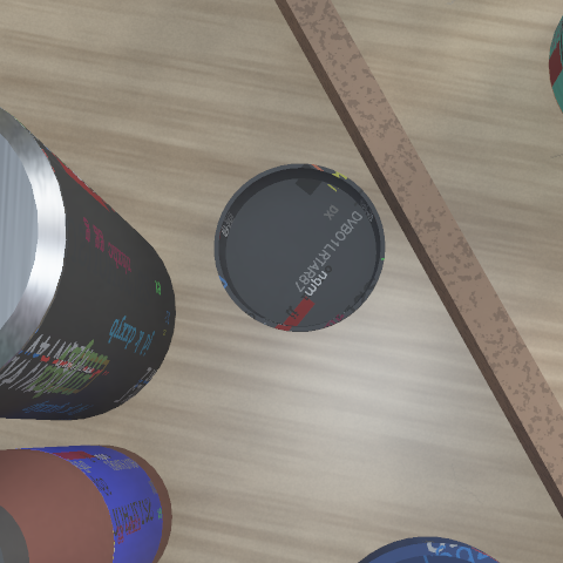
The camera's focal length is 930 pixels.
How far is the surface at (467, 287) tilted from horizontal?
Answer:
0 deg
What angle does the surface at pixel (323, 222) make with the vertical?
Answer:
90 deg
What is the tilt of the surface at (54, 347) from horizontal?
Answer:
90 deg
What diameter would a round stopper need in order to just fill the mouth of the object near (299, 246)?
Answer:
5 cm
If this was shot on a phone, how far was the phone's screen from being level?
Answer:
10 deg
